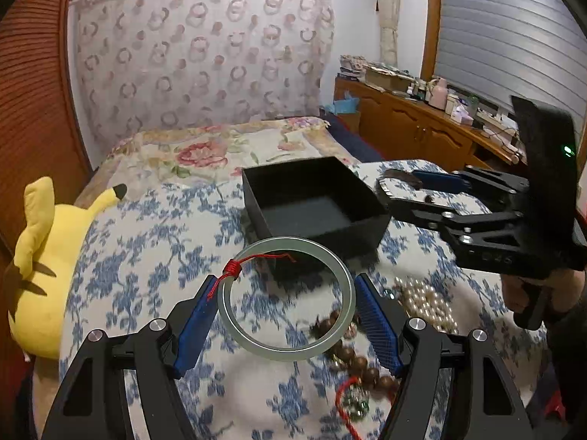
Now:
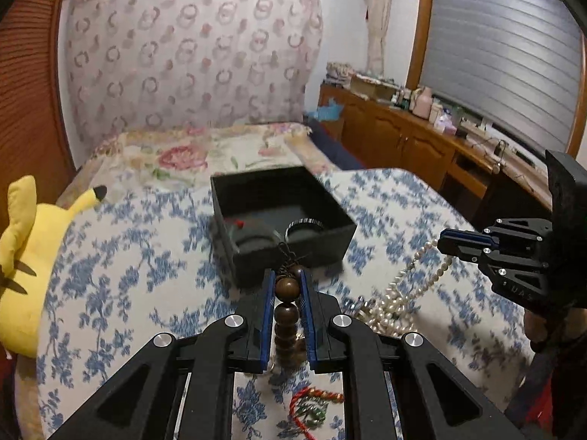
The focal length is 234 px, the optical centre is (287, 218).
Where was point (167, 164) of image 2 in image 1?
[186, 161]
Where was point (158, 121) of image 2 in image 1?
[173, 119]
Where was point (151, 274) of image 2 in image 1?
[183, 270]
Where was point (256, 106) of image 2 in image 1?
[271, 101]
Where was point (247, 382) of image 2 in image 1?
[289, 378]
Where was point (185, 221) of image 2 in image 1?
[215, 215]
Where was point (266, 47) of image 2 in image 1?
[279, 42]
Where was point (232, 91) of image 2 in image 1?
[246, 88]
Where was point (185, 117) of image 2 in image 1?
[200, 115]
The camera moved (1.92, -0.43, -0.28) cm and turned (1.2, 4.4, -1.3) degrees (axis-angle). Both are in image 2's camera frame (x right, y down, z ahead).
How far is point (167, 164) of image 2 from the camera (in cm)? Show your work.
In image 1: (186, 161)
Lens distortion: too large to triangulate
Depth ≈ 94.7 cm
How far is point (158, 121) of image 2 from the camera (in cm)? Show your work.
In image 1: (173, 119)
Lens distortion: too large to triangulate
Depth ≈ 168.0 cm
